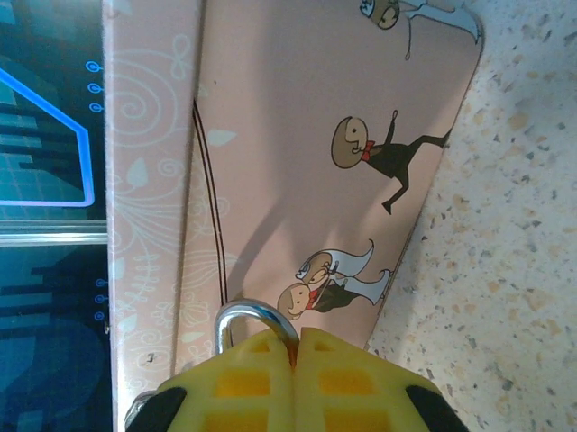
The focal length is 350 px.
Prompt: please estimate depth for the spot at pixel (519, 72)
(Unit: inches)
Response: 3.2 in.

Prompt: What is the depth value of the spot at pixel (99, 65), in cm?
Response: 50.3 cm.

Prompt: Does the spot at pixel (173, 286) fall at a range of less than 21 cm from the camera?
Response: Yes.

